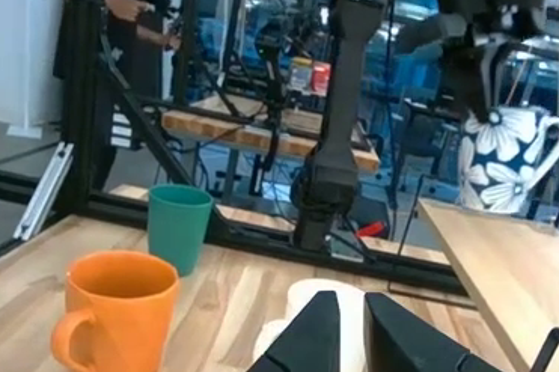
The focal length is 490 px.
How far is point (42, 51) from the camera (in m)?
3.452
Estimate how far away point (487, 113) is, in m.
0.481
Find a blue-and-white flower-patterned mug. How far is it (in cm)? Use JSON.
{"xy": [504, 169], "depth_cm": 53.1}
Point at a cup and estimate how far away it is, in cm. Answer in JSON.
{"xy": [109, 341], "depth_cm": 37.6}
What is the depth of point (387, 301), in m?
0.099
